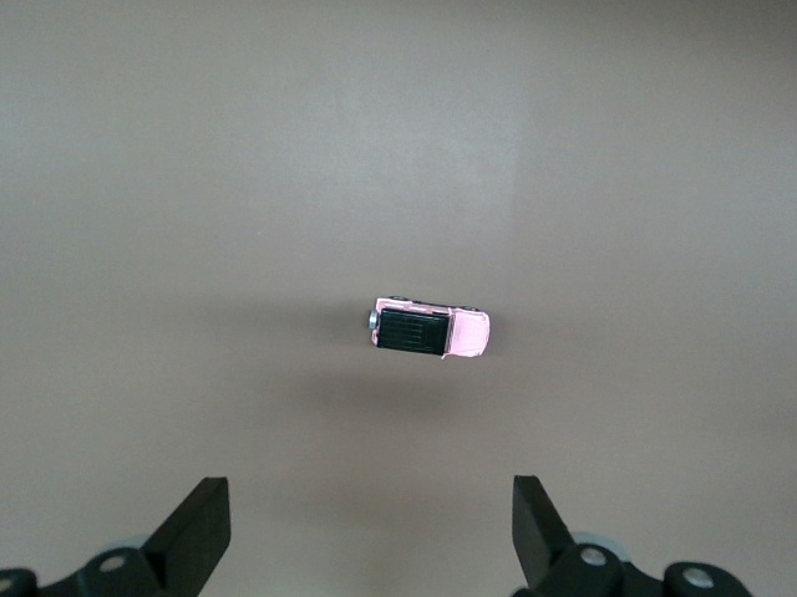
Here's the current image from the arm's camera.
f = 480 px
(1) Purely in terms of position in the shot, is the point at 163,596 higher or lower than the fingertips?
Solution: lower
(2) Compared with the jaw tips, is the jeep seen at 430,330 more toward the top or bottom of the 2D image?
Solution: top
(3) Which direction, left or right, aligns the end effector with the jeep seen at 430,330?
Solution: right
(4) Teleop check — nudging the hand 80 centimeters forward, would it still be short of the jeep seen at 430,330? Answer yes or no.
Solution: no
